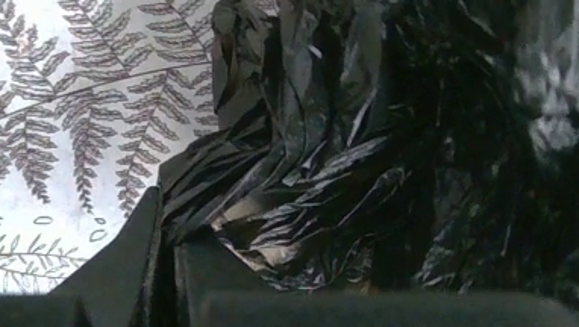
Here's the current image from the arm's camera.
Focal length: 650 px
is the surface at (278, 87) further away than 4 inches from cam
yep
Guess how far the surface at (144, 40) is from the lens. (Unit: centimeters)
It's 18.1 centimeters away.
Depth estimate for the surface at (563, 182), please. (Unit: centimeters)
Looks like 13.3 centimeters.
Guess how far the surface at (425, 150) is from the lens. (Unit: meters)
0.141 meters from the camera.
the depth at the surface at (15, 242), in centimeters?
Approximately 17.4 centimeters.
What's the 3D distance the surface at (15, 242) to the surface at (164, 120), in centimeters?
I'd say 5.5 centimeters.
